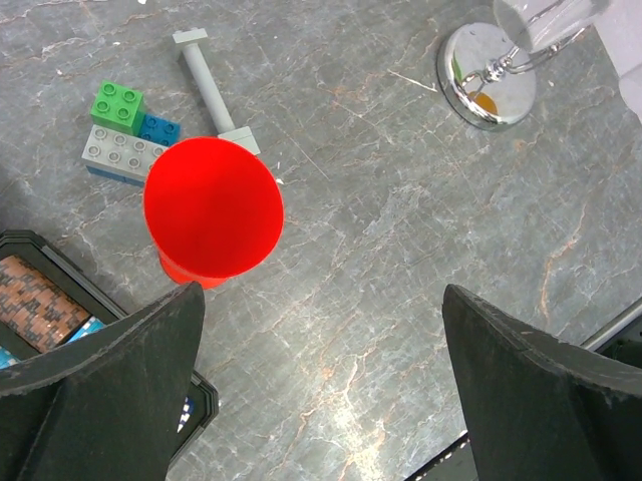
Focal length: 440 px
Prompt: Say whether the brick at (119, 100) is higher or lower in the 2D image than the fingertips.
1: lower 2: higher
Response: 2

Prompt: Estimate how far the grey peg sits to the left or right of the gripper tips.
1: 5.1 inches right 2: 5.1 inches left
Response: 2

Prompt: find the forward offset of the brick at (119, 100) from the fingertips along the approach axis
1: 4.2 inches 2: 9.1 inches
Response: 2

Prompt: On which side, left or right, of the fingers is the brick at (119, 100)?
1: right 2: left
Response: 2

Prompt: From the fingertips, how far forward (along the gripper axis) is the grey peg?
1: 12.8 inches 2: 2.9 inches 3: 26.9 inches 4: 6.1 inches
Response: 1

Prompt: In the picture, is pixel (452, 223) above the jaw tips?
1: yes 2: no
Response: 1

